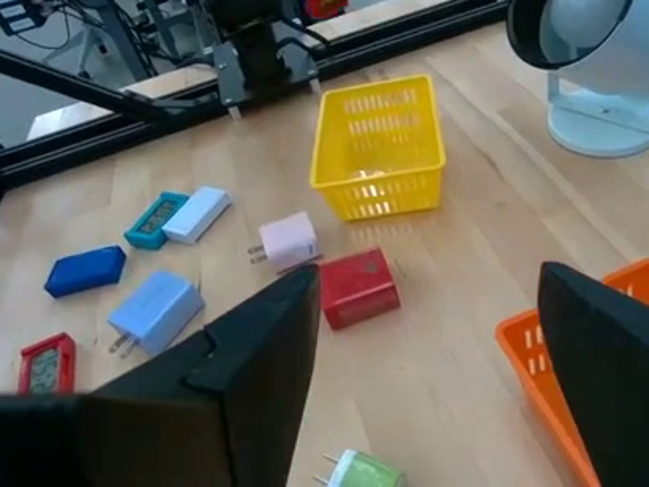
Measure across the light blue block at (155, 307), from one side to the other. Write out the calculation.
True size: about 4.8 cm
Opposite edges: (136, 290), (179, 330)
Size in the image = sqrt((179 - 136)^2 + (330 - 290)^2) = 59 px
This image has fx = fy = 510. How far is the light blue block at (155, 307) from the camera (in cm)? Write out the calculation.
Distance = focal length * true size / size in the image = 510 * 4.8 / 59 = 41.5 cm
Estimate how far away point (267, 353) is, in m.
0.073
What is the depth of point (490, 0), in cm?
72.7
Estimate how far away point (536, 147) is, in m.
0.490
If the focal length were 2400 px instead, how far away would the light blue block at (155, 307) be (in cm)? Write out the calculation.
Distance = focal length * true size / size in the image = 2400 * 4.8 / 59 = 195.3 cm
